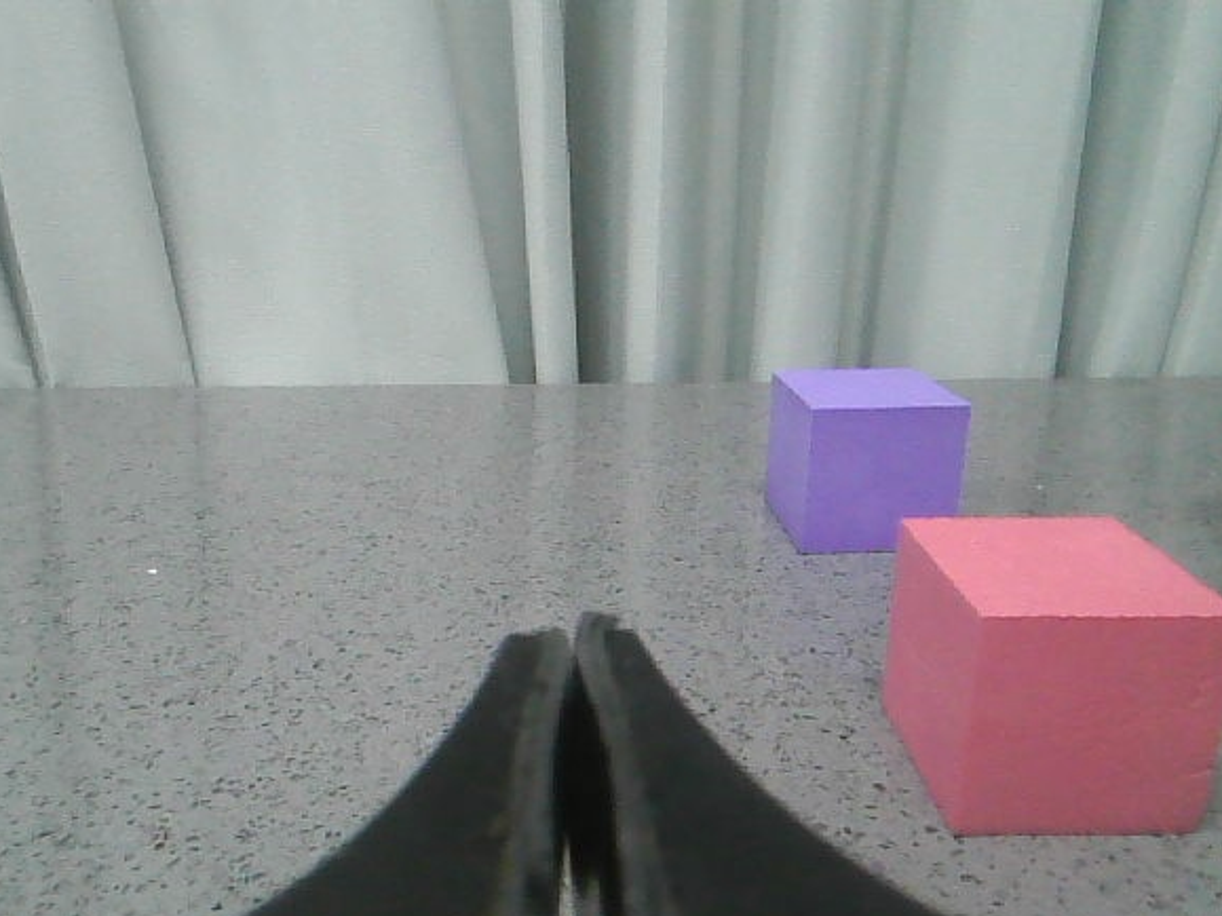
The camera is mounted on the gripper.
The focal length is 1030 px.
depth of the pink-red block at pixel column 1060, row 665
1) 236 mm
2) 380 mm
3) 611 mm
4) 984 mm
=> 1) 236 mm
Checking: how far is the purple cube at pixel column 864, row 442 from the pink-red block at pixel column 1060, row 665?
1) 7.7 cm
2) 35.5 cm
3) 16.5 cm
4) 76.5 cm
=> 3) 16.5 cm
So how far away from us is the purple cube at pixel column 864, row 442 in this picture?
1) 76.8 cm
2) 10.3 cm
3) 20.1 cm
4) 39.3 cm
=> 4) 39.3 cm
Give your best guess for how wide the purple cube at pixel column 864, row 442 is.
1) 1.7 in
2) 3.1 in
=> 2) 3.1 in
